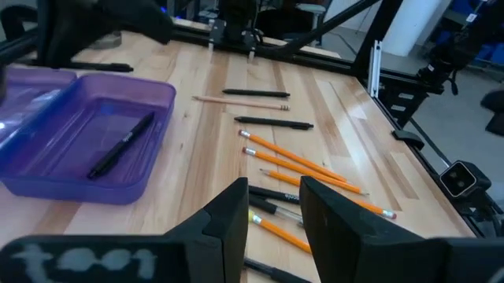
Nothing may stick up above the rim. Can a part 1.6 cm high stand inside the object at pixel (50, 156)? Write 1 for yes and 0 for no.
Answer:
1
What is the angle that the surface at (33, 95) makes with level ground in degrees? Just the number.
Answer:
8
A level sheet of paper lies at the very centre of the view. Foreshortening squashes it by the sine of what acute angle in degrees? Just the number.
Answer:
38
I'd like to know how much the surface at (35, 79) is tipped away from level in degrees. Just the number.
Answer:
43
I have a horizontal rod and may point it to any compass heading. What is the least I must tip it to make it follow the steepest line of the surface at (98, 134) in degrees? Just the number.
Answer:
1
